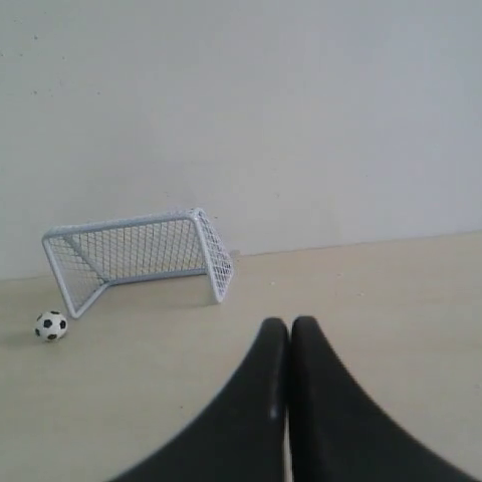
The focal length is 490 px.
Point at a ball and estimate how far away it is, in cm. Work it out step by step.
Location: (50, 328)
Endpoints: (51, 311), (51, 340)
Size in pixels = 340 - 311 = 29 px
Physical size: about 3.6 cm
Depth = focal length * physical size / size in pixels = 490 * 3.6 / 29 = 60.8 cm
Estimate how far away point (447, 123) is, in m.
0.614
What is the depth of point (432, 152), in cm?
63.2
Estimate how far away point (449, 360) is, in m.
0.450
